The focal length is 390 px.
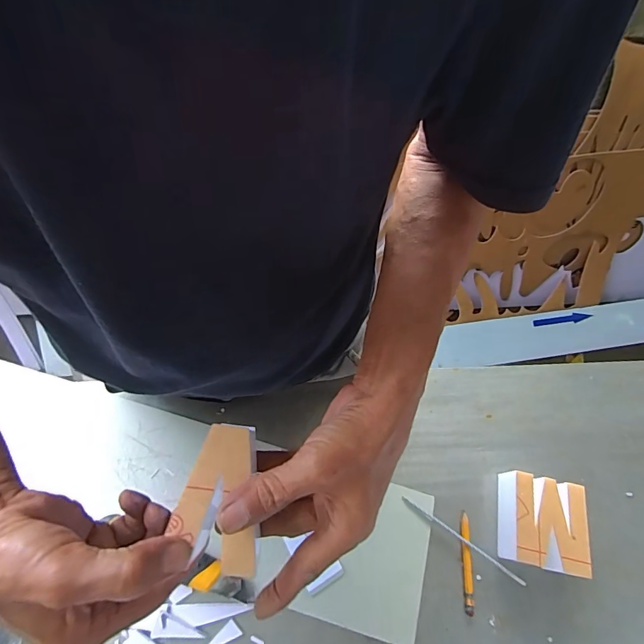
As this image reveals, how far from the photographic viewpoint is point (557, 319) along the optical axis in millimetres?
1389

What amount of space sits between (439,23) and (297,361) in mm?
242

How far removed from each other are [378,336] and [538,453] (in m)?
0.308

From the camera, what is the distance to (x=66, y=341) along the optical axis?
1.092ft

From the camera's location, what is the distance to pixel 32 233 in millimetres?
234

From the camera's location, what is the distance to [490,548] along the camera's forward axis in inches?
16.09

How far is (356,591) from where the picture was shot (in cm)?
39.2

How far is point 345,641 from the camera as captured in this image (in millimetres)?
373

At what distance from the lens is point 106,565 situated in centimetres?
19.9

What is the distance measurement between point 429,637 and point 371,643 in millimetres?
56

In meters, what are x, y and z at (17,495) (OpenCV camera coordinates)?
(-0.179, 0.102, 0.232)

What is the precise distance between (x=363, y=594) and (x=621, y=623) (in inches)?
10.32

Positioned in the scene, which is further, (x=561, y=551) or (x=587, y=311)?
(x=587, y=311)

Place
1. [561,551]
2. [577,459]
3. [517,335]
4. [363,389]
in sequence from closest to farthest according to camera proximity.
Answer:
[363,389], [561,551], [577,459], [517,335]

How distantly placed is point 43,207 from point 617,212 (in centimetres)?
145.3

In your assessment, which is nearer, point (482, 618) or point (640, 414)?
point (482, 618)

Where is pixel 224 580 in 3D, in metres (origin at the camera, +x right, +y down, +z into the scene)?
(-0.093, 0.247, 0.376)

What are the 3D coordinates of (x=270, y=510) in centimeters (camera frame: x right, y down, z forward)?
(-2.9, 10.8, 22.4)

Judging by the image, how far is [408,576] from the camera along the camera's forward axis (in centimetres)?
39.8

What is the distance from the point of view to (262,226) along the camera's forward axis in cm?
23.0

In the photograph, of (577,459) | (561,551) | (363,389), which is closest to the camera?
(363,389)

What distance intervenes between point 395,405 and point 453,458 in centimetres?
25.6
